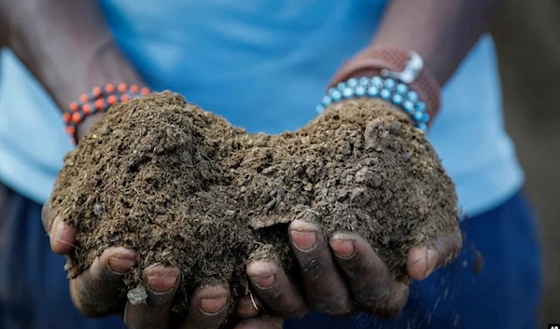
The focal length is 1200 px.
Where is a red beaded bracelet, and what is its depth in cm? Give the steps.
Pixel: (99, 103)
Opposite edges: (64, 120), (145, 87)
Span in the image = √((145 - 64)² + (120 - 87)²) = 87 px
Actual span ≈ 5.7 cm
Distance from the camera = focal length × actual span / span in the image = 1200 × 5.7 / 87 = 78.6 cm
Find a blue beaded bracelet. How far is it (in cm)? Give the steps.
Pixel: (380, 92)
Opposite edges: (329, 89), (425, 104)
Span in the image = √((425 - 329)² + (104 - 89)²) = 97 px
Actual span ≈ 6.3 cm
Distance from the camera = focal length × actual span / span in the image = 1200 × 6.3 / 97 = 77.9 cm
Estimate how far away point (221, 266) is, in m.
0.688
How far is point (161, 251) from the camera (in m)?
0.668
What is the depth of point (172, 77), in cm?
83.7
